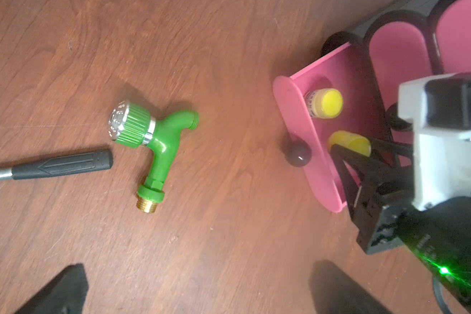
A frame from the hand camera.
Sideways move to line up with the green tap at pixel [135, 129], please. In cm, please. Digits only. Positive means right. -5.9
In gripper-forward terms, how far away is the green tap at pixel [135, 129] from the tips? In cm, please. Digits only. 13.1
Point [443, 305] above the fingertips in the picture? no
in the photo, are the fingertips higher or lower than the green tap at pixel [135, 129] lower
